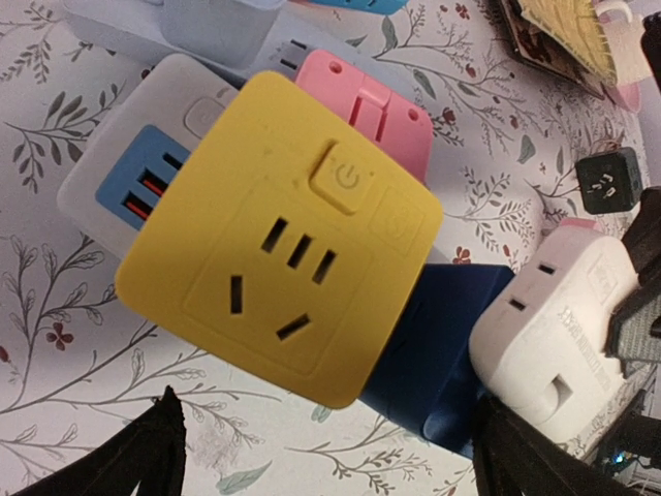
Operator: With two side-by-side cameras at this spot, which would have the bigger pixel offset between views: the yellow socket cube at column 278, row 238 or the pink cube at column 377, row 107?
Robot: the yellow socket cube
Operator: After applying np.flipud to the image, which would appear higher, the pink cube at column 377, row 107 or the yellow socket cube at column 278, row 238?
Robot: the yellow socket cube
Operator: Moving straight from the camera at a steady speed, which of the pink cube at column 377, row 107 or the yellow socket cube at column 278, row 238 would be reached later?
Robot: the pink cube
